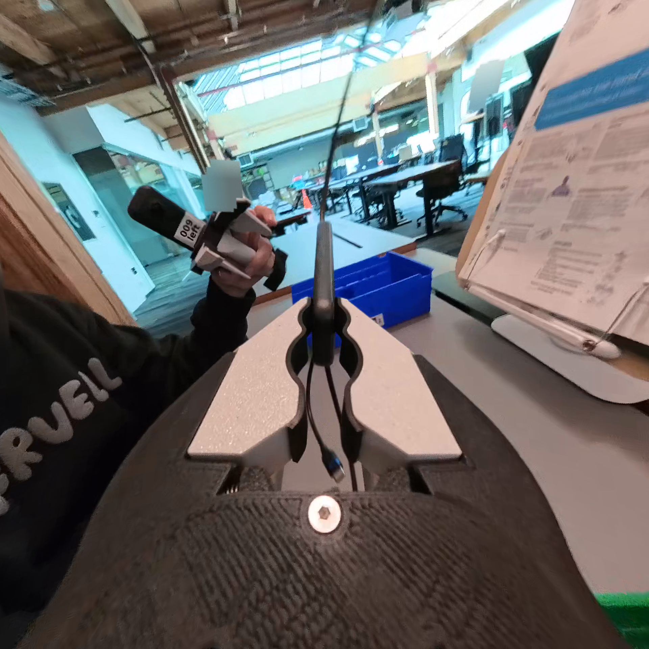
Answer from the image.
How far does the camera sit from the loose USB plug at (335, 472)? 327 millimeters from the camera.
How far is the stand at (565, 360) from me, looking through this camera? 395 millimeters from the camera.
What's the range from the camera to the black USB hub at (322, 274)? The black USB hub at (322, 274) sits about 136 millimeters away.
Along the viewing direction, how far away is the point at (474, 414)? About 73 millimeters from the camera.
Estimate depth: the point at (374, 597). Close to 41 millimeters.
